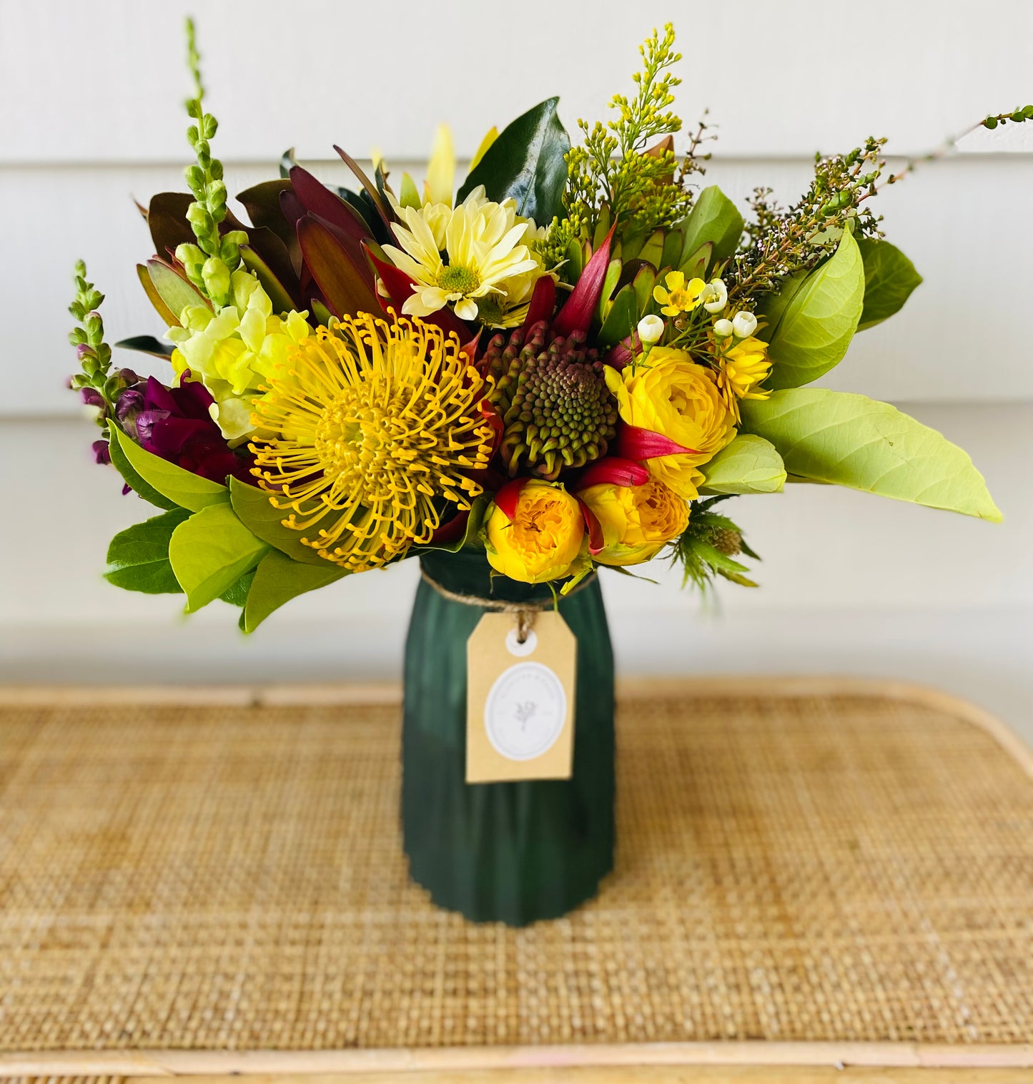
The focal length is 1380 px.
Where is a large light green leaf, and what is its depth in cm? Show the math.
Position in the image: (867, 449)
Opposite edges: (743, 403), (999, 514)
Size in pixels = √((999 − 743)² + (514 − 403)²) = 279 px
Physical size ≈ 10.6 cm
Distance from the camera = focal length × physical size / size in pixels = 1380 × 10.6 / 279 = 52.4 cm
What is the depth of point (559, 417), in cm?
51.4
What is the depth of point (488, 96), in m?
0.729
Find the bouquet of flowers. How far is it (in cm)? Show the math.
Position in the image: (500, 358)
Opposite edges: (90, 403), (909, 293)
Size in pixels = √((909 − 90)² + (403 − 293)²) = 826 px
Physical size ≈ 31.9 cm
Distance from the camera = focal length × physical size / size in pixels = 1380 × 31.9 / 826 = 53.3 cm
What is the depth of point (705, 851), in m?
0.740
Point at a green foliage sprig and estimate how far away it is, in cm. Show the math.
Position in the image: (206, 199)
Opposite edges: (189, 18), (217, 304)
Size in pixels = √((217 − 189)² + (304 − 18)²) = 287 px
Physical size ≈ 10.9 cm
Distance from the camera = focal length × physical size / size in pixels = 1380 × 10.9 / 287 = 52.4 cm
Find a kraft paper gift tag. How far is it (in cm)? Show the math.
Position in the image: (520, 699)
Opposite edges: (514, 779), (537, 613)
Size in pixels = √((537 − 514)² + (779 − 613)²) = 168 px
Physical size ≈ 7.7 cm
Distance from the camera = focal length × physical size / size in pixels = 1380 × 7.7 / 168 = 63.2 cm
